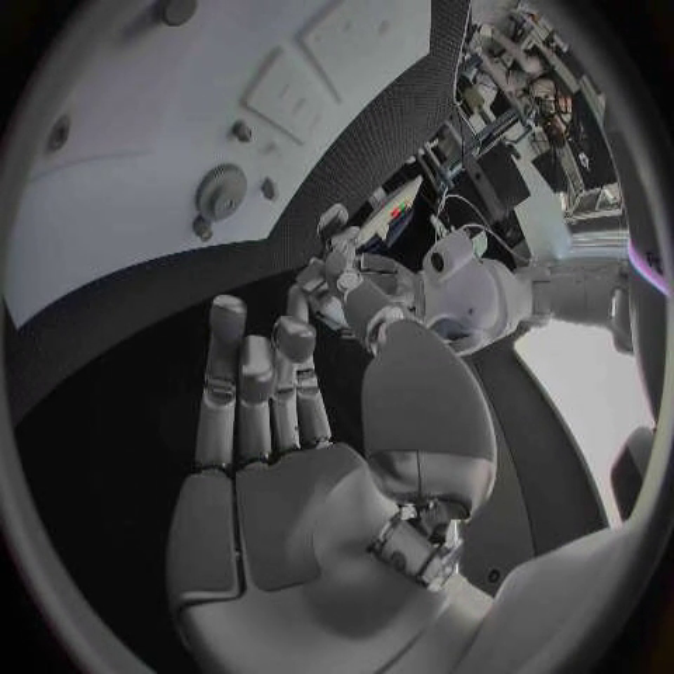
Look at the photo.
**Question:** Of the spot at pixel (229, 141) and the spot at pixel (183, 238), which lies nearer to the camera? Answer in a sentence.
**Answer:** That's the spot at pixel (229, 141).

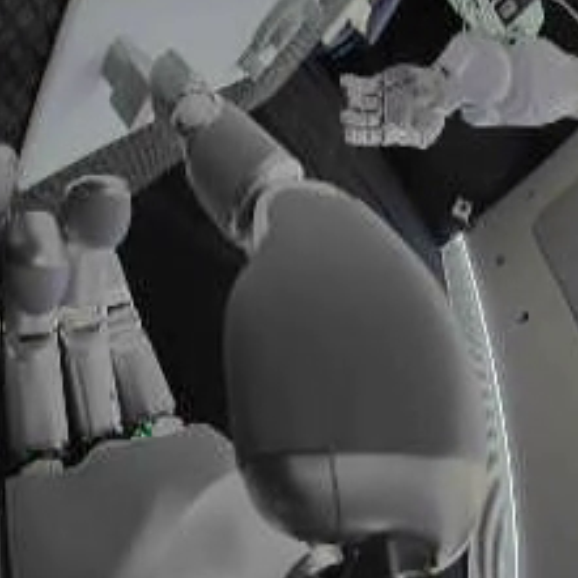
**Question:** Of the spot at pixel (121, 100) and the spot at pixel (283, 14), which lies nearer to the camera? Answer in a sentence.
**Answer:** That's the spot at pixel (121, 100).

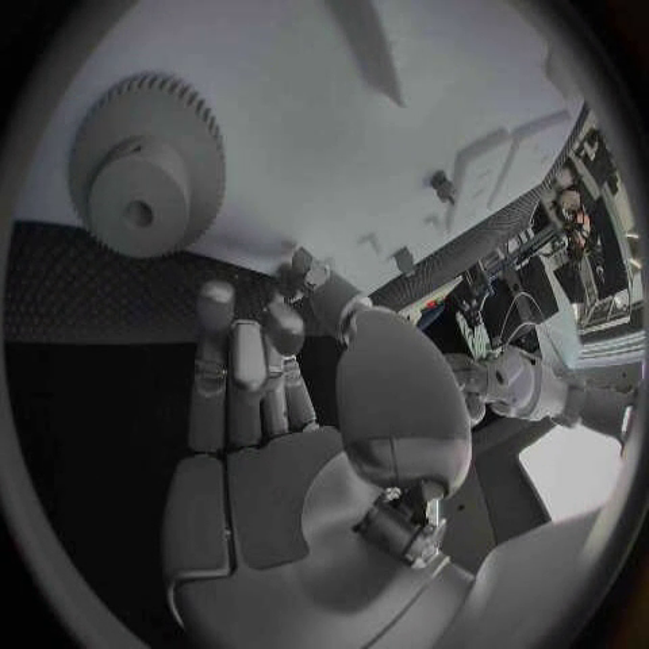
**Question:** Of the spot at pixel (452, 156) and the spot at pixel (260, 277), which lies nearer to the camera? Answer in a sentence.
**Answer:** That's the spot at pixel (452, 156).

